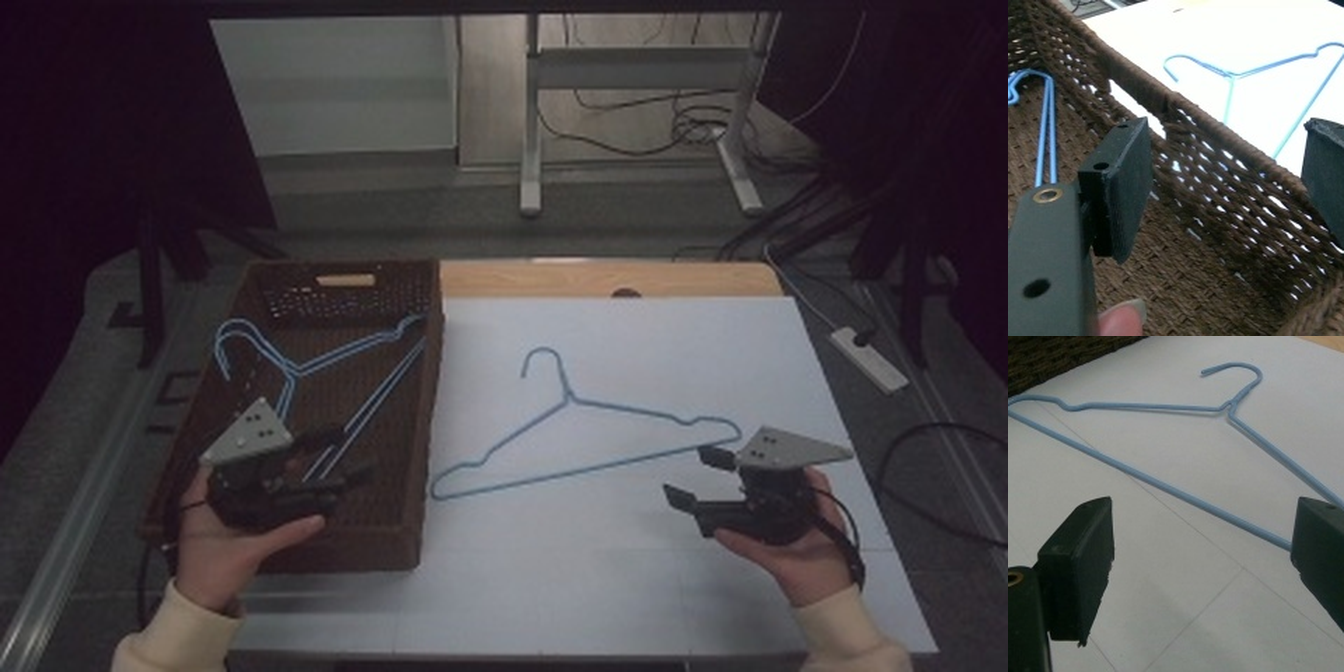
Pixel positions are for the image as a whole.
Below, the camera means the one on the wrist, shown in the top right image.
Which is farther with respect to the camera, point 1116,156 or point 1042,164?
point 1042,164

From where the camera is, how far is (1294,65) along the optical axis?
0.42 meters

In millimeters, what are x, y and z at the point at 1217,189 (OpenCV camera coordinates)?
(28, 14, 201)

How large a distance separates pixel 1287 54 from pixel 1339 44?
0.334ft

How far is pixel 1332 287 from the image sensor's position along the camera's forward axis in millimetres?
141

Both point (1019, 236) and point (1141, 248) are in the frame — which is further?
point (1141, 248)

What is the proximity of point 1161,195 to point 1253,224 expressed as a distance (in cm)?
10.6

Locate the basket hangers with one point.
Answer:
(1029, 105)

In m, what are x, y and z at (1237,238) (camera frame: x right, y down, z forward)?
(0.042, 0.049, 0.206)

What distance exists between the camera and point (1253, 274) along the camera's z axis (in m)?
0.22

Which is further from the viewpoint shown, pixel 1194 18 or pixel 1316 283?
pixel 1194 18

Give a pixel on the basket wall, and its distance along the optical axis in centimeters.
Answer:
(1225,140), 17.3 centimeters

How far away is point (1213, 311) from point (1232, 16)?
472mm

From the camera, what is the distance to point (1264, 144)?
0.32 meters

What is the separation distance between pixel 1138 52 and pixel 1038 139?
192 mm

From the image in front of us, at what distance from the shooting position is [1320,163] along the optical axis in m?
0.10

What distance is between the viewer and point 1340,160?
0.09 meters

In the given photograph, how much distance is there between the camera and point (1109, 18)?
51.9 cm

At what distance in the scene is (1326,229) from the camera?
0.14 metres
